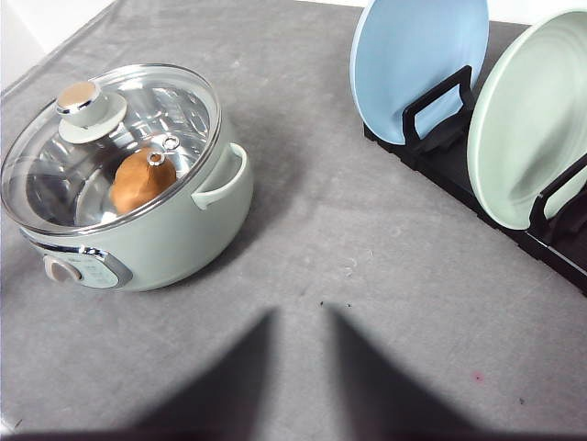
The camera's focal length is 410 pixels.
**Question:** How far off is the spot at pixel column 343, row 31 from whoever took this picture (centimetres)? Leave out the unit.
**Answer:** 71.5

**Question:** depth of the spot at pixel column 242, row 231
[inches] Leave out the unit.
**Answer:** 20.1

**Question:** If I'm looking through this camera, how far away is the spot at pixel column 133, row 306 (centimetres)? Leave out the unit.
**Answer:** 47.7

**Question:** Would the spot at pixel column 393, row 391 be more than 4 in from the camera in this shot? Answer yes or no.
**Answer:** No.

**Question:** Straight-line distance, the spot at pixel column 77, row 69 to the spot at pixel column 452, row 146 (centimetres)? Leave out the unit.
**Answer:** 71.2

